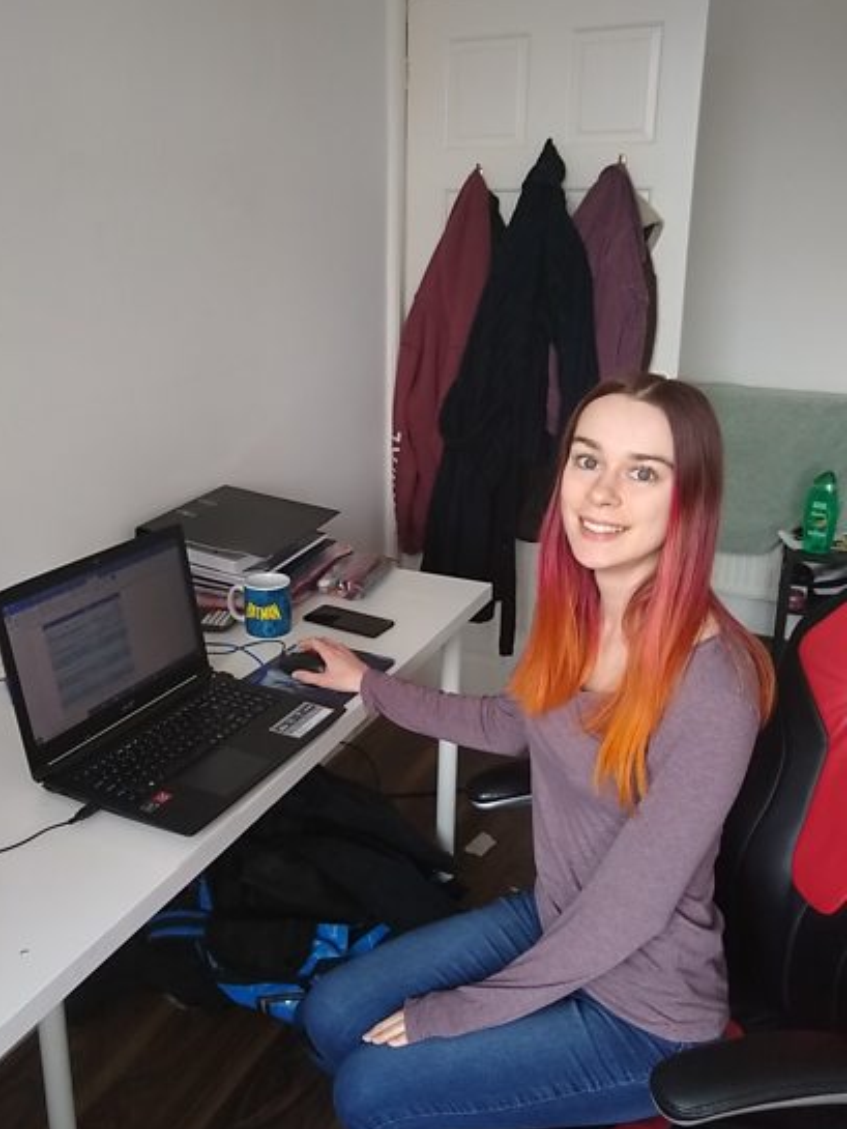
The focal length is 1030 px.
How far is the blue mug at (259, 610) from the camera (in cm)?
176.3
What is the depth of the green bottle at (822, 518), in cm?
314.3
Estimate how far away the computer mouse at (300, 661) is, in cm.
165.0
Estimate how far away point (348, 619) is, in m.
1.84
